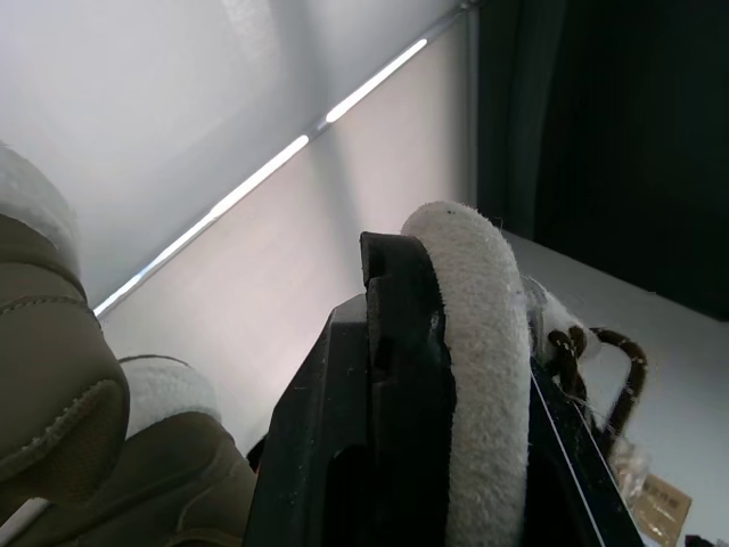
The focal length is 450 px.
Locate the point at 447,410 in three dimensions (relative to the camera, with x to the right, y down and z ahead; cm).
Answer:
(1.1, 1.9, 6.0)

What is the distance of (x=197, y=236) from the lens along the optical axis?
1146 mm

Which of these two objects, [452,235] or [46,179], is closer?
[452,235]

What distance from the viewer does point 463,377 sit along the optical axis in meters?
0.061

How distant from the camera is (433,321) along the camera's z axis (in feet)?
0.218

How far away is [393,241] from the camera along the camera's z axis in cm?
7.9

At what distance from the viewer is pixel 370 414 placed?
0.061 metres

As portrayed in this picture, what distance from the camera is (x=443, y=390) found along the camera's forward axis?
6.1cm

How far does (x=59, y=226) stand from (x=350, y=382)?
11.8 centimetres

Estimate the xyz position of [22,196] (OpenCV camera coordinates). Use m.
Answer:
(-0.100, -0.021, 0.130)

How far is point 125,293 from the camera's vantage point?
1.060 metres

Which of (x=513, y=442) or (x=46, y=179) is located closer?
(x=513, y=442)

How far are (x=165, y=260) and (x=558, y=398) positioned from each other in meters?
1.160

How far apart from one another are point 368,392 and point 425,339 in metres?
0.011

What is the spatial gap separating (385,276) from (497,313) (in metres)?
0.019

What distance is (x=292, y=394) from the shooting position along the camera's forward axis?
0.068 metres
